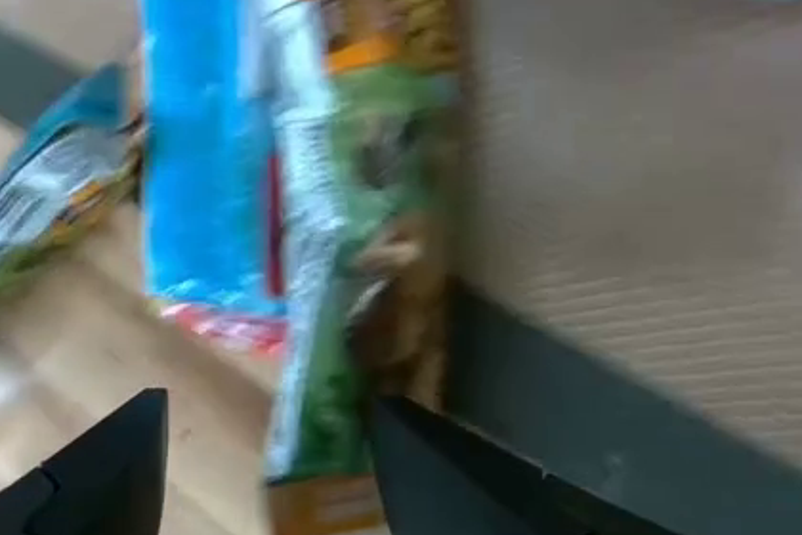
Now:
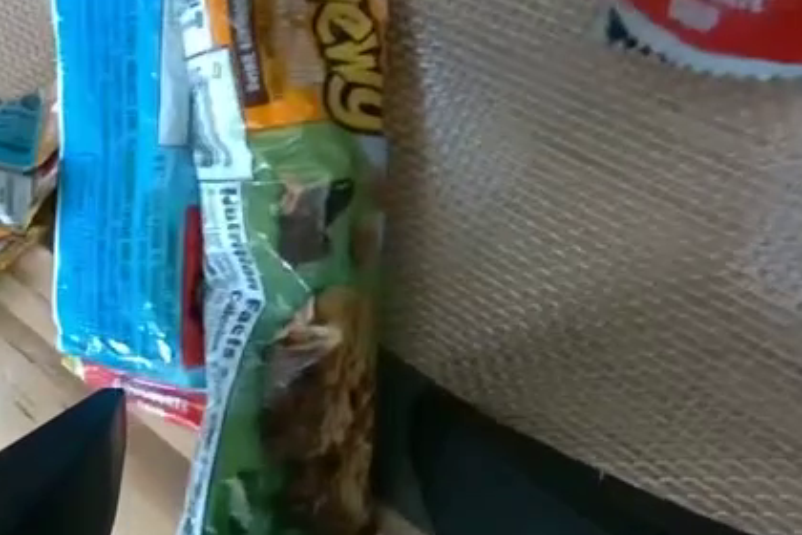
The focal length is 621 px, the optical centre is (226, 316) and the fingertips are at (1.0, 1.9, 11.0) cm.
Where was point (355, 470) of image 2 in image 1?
[427, 378]
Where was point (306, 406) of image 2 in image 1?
[383, 319]
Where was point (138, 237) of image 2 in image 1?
[225, 179]
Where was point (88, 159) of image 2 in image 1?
[177, 112]
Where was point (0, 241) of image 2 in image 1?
[94, 196]
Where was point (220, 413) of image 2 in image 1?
[306, 329]
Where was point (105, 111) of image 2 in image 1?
[193, 67]
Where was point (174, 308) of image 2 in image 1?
[261, 241]
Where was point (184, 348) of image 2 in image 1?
[269, 278]
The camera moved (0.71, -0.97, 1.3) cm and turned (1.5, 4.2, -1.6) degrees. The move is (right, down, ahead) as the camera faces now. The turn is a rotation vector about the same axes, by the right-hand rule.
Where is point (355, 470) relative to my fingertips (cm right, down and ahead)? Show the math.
Match in image 1: (427, 378)
Lens distortion: small
With the camera's turn undone = (427, 378) rotated by (-1.5, -4.2, 1.6) degrees = (376, 398)
Parallax in y = 398 − 470 = -72 px
Pixels from centre = 398 − 316 = 82 px
Depth = (focal length × move down − pixels from centre × move ahead) / parallax = (621 × (-0.97) − 82 × 1.3) / (-72) = (-602.37 − 106.6) / (-72) = -708.97 / (-72) = 9.8 cm
Right of the camera = (x − centre x) × depth / focal length = (355 − 226) × 9.8 / 621 = 2.0 cm
Down from the camera = (y − centre y) × depth / focal length = (470 − 316) × 9.8 / 621 = 2.4 cm
From the fingertips = (right, down, depth) − fingertips = (2.0, 2.4, 9.8) − (1.0, 1.9, 11.0) = (1.0, 0.5, -1.2) cm
If I closed now, would that point be between the fingertips? yes
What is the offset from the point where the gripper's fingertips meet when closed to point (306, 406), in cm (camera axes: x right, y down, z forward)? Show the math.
Match in image 1: (383, 319)
Lens distortion: small
With the camera's turn undone = (383, 319) rotated by (-1.5, -4.2, 1.6) degrees = (335, 339)
Parallax in y = 339 − 406 = -67 px
Pixels from centre = 339 − 316 = 23 px
Depth = (focal length × move down − pixels from centre × move ahead) / parallax = (621 × (-0.97) − 23 × 1.3) / (-67) = (-602.37 − 29.9) / (-67) = -632.27 / (-67) = 9.4 cm
Right of the camera = (x − centre x) × depth / focal length = (306 − 226) × 9.4 / 621 = 1.2 cm
Down from the camera = (y − centre y) × depth / focal length = (406 − 316) × 9.4 / 621 = 1.4 cm
From the fingertips = (right, down, depth) − fingertips = (1.2, 1.4, 9.4) − (1.0, 1.9, 11.0) = (0.2, -0.5, -1.6) cm
If I closed now, would that point be between the fingertips? maybe
